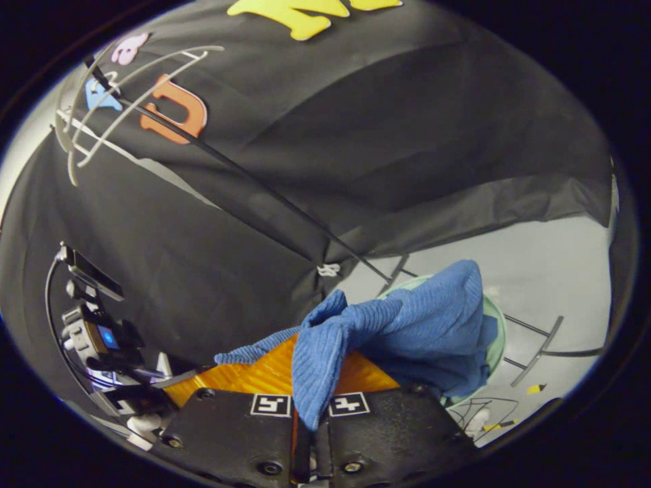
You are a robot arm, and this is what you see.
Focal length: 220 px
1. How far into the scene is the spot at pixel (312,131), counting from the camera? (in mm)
499 millimetres
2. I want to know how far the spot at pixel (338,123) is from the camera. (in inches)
19.0 inches
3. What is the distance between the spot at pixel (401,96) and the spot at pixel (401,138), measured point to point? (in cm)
14.2 centimetres
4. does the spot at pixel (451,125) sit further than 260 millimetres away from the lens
yep
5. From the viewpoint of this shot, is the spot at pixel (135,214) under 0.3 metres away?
nope
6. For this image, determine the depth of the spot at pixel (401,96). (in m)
0.397 metres
